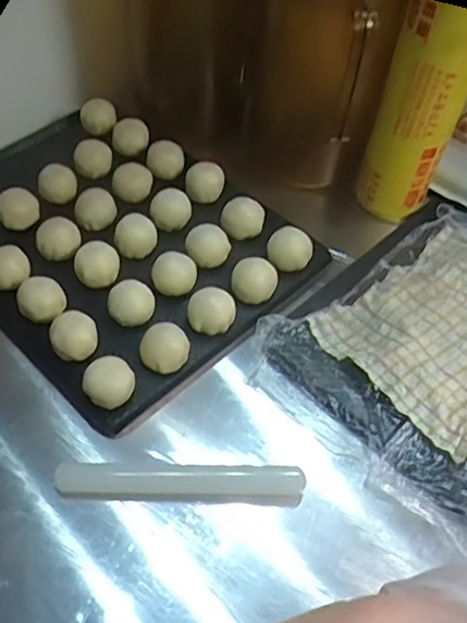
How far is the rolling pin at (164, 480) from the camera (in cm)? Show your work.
Edge pixels: (54, 478), (305, 486)
Real size ≈ 22.9 cm
Size in pixels = √((305 - 54)² + (486 - 478)²) = 251 px
Focal length ≈ 620 px
Distance = focal length × real size / size in pixels = 620 × 22.9 / 251 = 56.6 cm
